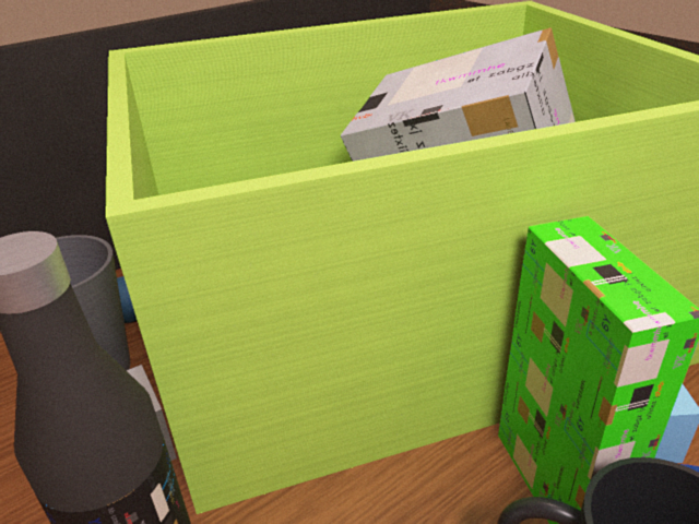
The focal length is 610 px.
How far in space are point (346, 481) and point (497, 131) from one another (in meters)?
0.253

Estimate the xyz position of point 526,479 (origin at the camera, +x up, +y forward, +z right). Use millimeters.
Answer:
(-142, 395, 116)

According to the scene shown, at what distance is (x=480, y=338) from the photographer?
1.269ft

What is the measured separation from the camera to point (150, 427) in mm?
276

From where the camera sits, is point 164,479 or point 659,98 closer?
point 164,479

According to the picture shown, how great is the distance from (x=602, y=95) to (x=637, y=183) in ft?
0.611

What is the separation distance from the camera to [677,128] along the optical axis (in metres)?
0.345

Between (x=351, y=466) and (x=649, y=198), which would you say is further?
(x=351, y=466)

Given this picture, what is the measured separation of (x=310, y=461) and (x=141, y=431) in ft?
0.510

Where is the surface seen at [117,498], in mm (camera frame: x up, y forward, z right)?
(-105, 268, -103)

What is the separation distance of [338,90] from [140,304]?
0.345m

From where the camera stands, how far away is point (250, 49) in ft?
1.736

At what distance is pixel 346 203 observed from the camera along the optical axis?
303 millimetres

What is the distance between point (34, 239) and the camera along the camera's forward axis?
232 mm

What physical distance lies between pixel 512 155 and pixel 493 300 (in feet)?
0.315

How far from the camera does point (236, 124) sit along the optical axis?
0.560 meters

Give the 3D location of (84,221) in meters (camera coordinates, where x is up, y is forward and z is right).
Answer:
(0.058, 0.853, -0.373)

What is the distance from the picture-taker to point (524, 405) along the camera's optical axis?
379 mm

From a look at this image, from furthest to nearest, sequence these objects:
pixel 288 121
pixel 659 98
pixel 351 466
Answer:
pixel 288 121, pixel 659 98, pixel 351 466

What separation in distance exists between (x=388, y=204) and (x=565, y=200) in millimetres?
110

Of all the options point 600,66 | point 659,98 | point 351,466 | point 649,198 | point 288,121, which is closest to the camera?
point 649,198

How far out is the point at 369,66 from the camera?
57.1 centimetres
